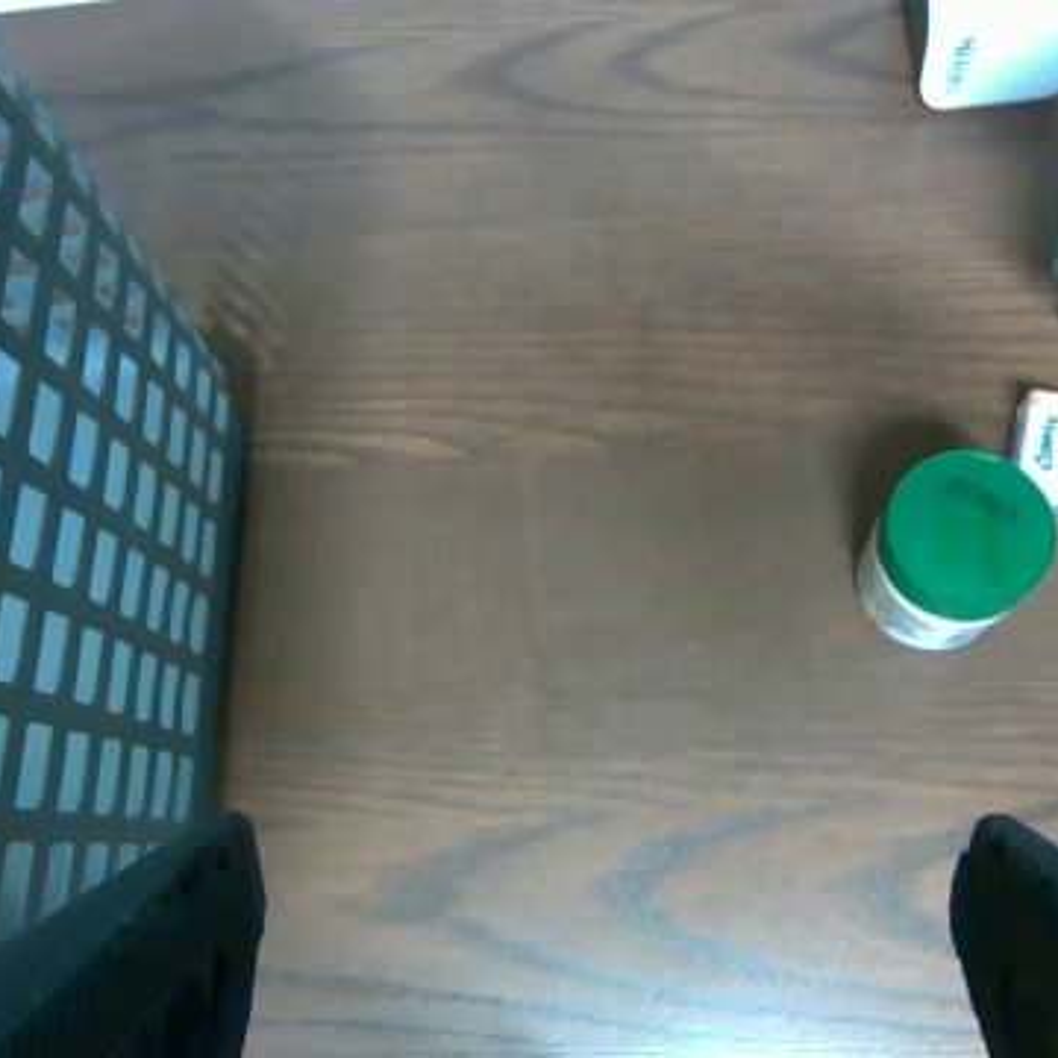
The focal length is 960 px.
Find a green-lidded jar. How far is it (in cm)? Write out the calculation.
Pixel: (962, 545)
Edge pixels: (895, 492), (1011, 609)
Apparent size = sqrt((1011 - 895)^2 + (609 - 492)^2) = 165 px
Actual size ≈ 6.2 cm
Distance = focal length * actual size / apparent size = 960 * 6.2 / 165 = 36.1 cm
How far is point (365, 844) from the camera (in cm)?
44.1
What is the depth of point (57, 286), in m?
0.320
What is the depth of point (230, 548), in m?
0.473
